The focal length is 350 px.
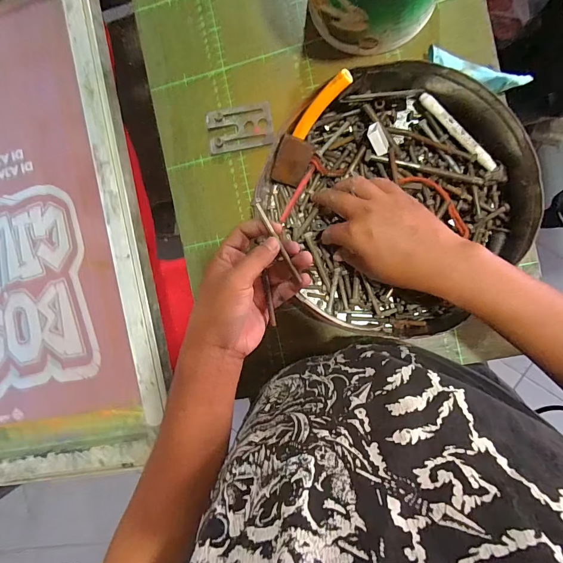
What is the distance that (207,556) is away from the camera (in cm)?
20.0

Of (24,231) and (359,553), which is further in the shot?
(24,231)

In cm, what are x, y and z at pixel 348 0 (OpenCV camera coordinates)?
(6.2, -25.7, 32.5)

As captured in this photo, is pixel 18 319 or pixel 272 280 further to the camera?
pixel 18 319

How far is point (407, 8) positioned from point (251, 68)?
0.592 feet

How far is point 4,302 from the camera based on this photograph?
1.591ft

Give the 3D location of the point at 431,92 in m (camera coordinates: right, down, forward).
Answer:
(0.158, -0.199, 0.373)

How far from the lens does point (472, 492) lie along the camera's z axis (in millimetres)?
185

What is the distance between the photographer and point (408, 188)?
37.6cm

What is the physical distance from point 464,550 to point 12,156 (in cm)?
61.6

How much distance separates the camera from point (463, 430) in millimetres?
222

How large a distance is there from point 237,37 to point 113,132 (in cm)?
19.0

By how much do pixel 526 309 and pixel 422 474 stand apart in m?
0.161

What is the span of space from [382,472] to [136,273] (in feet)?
1.135

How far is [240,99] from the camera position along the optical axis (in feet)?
1.413

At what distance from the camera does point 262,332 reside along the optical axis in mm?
325

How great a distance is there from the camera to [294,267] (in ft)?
1.031

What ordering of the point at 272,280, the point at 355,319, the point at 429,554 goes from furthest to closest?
the point at 355,319 > the point at 272,280 > the point at 429,554

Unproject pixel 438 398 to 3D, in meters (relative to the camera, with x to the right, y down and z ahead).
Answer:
(0.110, 0.082, 0.248)

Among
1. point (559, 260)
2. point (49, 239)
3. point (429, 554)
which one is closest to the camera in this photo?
point (429, 554)

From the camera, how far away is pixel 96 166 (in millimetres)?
428

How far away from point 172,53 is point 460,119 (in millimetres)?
349

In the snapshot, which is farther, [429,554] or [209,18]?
[209,18]
